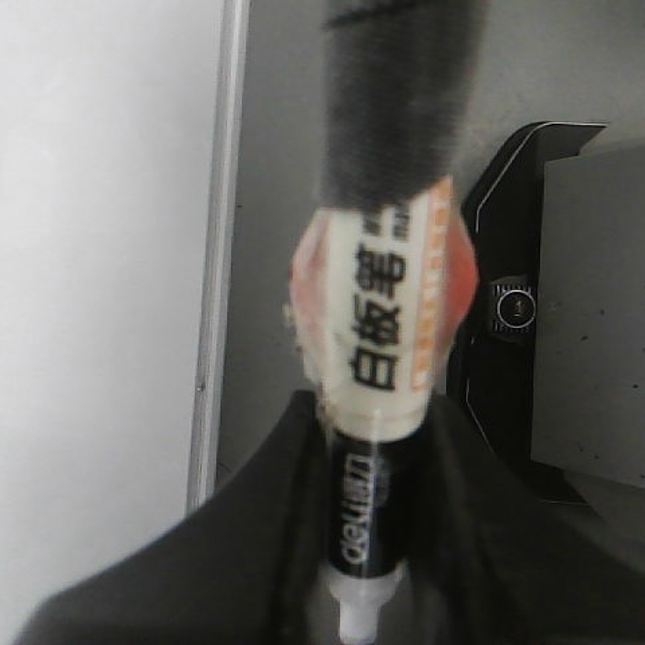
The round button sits 844 mm from the camera.
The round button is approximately 49 mm in width.
